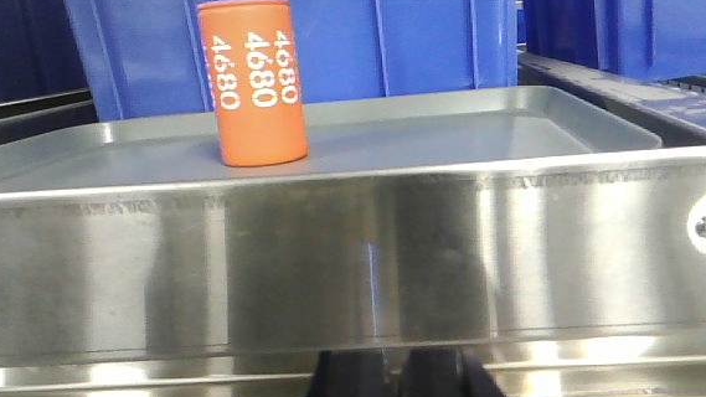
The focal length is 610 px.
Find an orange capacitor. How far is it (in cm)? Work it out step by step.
Position in the image: (251, 80)
Opposite edges: (211, 87), (300, 75)
Size in the image = sqrt((300 - 211)**2 + (87 - 75)**2) = 90 px
True size ~ 4.6 cm
Depth = focal length * true size / size in the image = 610 * 4.6 / 90 = 31.2 cm
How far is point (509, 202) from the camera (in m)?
0.197
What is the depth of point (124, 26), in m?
0.458
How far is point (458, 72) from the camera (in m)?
0.464
